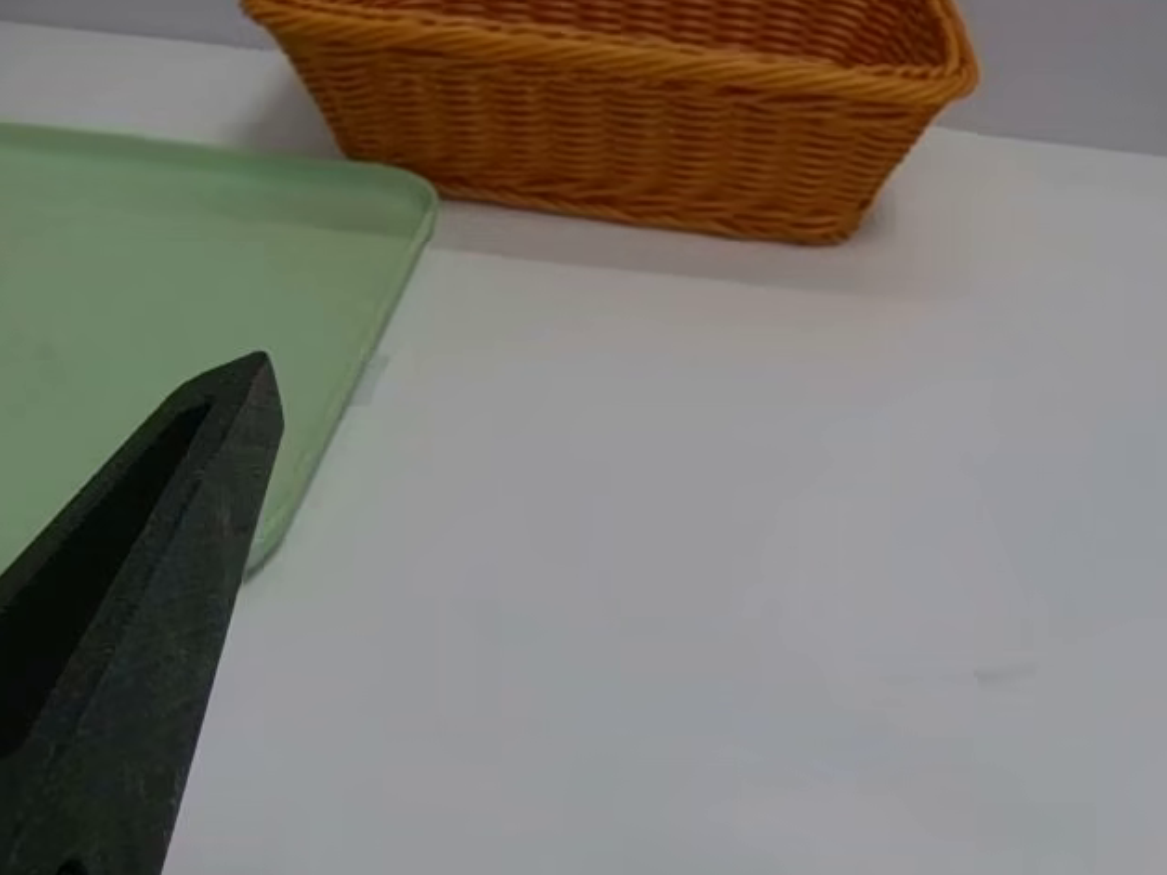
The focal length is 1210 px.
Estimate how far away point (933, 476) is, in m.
0.396
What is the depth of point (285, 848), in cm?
26.4
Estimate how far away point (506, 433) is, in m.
0.392
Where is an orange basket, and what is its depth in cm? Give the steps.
Pixel: (682, 78)
Opposite edges: (271, 32), (941, 108)
Size in the image = √((941 − 271)² + (108 − 32)²) = 674 px
Actual size ≈ 25.5 cm
Distance = focal length × actual size / size in the image = 1210 × 25.5 / 674 = 45.8 cm
